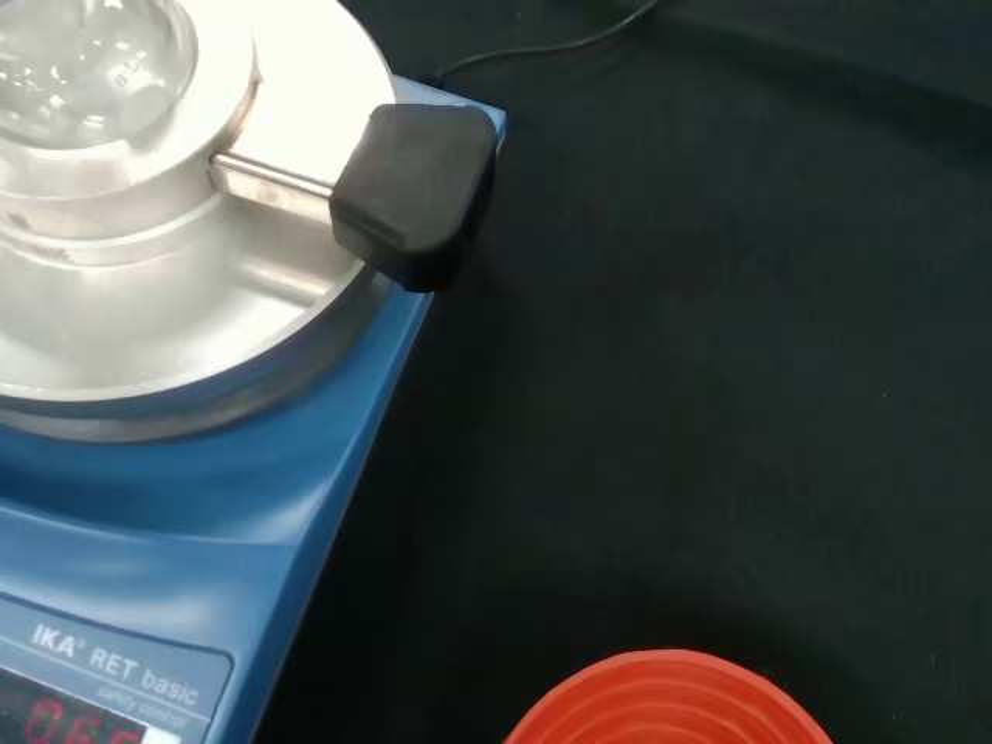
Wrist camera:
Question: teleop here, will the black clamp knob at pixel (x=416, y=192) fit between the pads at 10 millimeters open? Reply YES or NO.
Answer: NO

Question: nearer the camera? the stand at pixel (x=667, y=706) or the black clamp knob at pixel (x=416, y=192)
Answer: The black clamp knob

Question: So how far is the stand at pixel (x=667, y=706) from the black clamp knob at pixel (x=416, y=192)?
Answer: 0.142 meters

